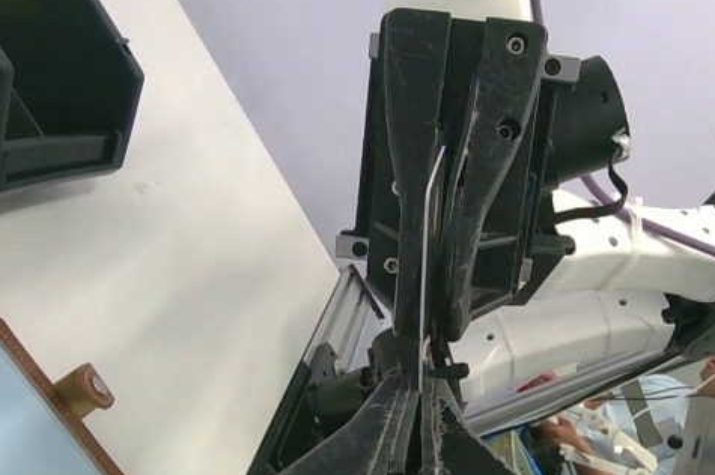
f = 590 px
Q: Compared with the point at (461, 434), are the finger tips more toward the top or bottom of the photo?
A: top
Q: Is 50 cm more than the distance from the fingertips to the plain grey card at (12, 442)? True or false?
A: true
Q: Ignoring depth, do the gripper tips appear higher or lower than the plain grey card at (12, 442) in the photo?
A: higher
